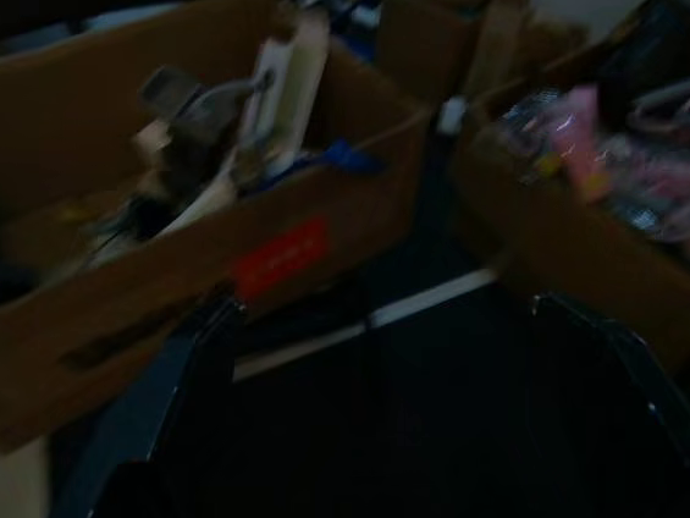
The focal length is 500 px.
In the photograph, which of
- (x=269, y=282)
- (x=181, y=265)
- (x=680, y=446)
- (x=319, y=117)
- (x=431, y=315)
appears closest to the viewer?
(x=680, y=446)

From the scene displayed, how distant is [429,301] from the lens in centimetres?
101.3

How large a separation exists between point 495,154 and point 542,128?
7.8 cm

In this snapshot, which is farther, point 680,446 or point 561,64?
point 561,64

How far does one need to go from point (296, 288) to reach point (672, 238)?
1.663ft

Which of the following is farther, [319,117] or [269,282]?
[319,117]

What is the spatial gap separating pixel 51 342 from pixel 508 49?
1024 millimetres

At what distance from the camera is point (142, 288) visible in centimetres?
39.9

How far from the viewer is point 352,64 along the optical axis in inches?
20.46

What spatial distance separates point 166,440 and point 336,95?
1.783ft

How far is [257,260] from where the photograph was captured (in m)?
0.458

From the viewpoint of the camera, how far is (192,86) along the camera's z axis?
1.647ft

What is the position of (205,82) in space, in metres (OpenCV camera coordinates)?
(-0.183, -0.232, 0.655)

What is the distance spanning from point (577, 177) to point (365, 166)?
420 mm

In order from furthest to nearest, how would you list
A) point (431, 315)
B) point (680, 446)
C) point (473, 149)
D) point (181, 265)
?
point (431, 315)
point (473, 149)
point (181, 265)
point (680, 446)

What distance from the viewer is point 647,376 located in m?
0.075

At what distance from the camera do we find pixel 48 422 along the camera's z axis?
45.6 centimetres

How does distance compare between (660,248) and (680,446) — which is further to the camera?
(660,248)

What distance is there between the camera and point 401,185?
0.500 m

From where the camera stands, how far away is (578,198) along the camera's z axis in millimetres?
715

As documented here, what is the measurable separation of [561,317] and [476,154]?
0.720 m

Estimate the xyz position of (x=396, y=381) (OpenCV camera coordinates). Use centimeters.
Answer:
(9.4, 22.3, 91.3)

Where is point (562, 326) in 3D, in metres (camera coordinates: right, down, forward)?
(0.044, 0.014, 0.099)
